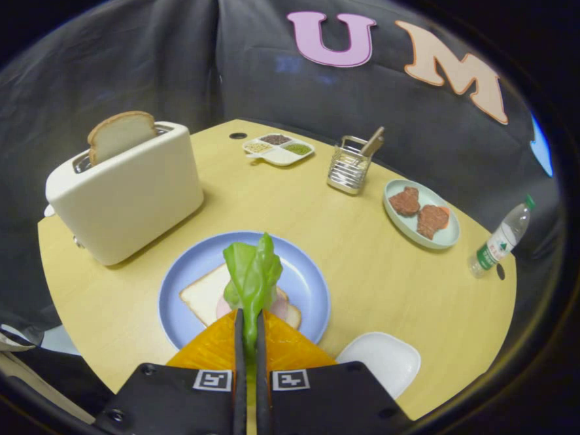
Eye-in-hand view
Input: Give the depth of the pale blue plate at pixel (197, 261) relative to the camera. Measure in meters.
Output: approximately 0.271 meters
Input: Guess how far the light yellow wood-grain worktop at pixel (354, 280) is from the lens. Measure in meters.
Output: approximately 0.305 meters
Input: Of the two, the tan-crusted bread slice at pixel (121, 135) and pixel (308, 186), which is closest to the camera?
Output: the tan-crusted bread slice at pixel (121, 135)
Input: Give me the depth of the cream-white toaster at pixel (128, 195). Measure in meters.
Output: approximately 0.214 meters
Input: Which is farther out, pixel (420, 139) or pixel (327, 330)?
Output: pixel (420, 139)
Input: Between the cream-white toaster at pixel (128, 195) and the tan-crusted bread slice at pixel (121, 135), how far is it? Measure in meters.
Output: approximately 0.092 meters
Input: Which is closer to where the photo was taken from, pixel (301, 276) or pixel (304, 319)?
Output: pixel (304, 319)
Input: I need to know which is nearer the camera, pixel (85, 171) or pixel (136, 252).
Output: pixel (85, 171)
